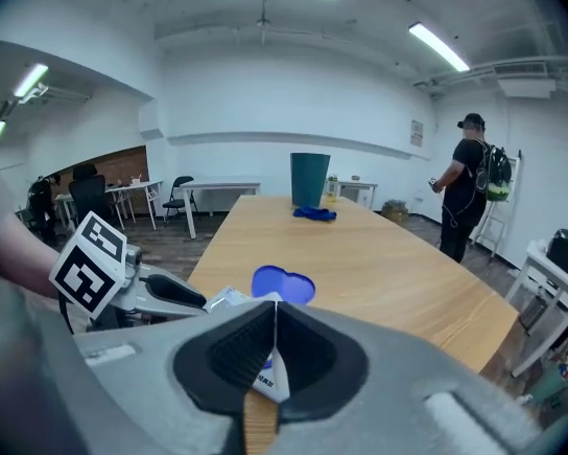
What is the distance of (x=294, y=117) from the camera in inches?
88.36

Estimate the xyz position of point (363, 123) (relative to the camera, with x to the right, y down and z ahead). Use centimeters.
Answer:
(148.6, -188.9, 241.2)

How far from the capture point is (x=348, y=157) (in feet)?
8.953

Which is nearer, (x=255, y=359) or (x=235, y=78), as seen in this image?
(x=255, y=359)

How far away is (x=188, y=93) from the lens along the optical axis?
179.4cm

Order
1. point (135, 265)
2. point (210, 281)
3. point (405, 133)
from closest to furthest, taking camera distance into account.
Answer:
point (135, 265) < point (210, 281) < point (405, 133)

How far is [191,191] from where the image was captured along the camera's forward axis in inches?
95.19

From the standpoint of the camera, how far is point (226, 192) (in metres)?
2.700

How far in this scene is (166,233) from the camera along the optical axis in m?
2.051

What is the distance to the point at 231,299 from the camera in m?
0.237

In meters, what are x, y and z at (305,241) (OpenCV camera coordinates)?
(0.069, 0.044, 0.501)

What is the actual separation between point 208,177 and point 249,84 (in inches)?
65.19

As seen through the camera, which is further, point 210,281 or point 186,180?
point 186,180

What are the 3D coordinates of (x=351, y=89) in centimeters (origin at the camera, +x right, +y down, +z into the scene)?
(121.3, -241.8, 211.7)

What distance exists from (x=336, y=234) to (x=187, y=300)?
1.614ft

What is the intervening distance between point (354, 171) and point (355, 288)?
3086 millimetres

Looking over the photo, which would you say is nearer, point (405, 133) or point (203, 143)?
point (203, 143)

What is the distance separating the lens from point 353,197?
3.025 meters

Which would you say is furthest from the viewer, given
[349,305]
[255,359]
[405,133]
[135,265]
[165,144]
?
[405,133]

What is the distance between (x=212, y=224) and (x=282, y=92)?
244.5 cm

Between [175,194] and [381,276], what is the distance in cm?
306.6

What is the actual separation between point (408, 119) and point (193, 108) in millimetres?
4142

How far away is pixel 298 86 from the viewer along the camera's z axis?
2019mm
